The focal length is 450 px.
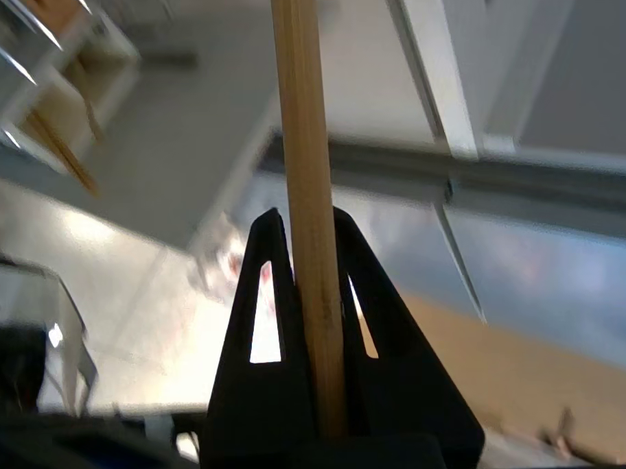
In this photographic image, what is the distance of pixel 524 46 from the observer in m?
0.712

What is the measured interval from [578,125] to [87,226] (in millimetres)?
1039

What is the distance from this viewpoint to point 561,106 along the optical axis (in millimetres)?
664

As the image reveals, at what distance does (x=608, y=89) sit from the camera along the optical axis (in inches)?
25.59

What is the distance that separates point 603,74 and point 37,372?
105.8cm

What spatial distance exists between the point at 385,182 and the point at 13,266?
67.5 centimetres

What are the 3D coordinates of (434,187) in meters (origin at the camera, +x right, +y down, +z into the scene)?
(0.196, -0.077, 0.758)

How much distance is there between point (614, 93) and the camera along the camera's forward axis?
0.644 meters

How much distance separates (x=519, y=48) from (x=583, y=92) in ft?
0.388

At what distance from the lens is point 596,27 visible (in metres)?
0.703

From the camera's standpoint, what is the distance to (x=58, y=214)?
102.6cm

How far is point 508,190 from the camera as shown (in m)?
0.709

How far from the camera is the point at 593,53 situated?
0.685 m

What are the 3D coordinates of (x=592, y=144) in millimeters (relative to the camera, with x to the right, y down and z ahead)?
(363, -118, 623)
